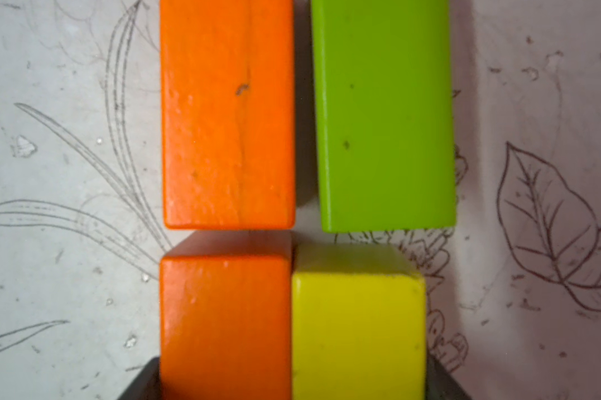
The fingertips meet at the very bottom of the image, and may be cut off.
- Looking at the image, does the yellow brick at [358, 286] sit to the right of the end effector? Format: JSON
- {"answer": true}
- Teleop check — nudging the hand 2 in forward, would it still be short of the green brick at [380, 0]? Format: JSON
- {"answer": false}
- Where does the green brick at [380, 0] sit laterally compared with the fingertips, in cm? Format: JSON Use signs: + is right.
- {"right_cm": 1.9}
